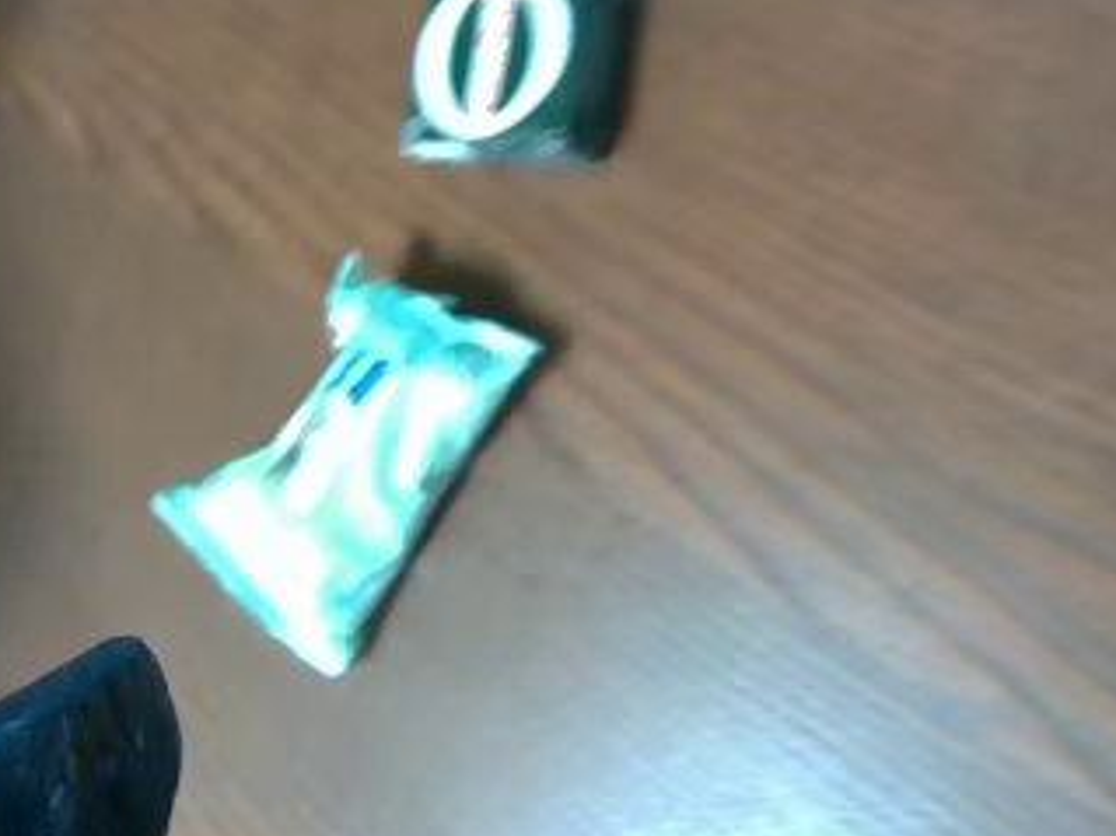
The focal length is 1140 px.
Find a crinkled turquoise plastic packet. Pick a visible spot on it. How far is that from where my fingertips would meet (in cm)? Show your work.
Where the fingertips would meet: pixel (721, 719), depth ~ 9.5 cm
Crinkled turquoise plastic packet: pixel (302, 519), depth ~ 33.8 cm
Ahead = object depth - fingertip depth = 33.8 - 9.5 = 24.3 cm
Right of the fingertips ~ -12.6 cm
Down from the fingertips ~ 3.0 cm
Total distance = sqrt(ahead**2 + right**2 + down**2) = sqrt(24.3**2 + (-12.6)**2 + 3.0**2) = 27.5 cm
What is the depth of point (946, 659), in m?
0.288
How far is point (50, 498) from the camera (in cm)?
43.9
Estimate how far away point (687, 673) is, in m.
0.317
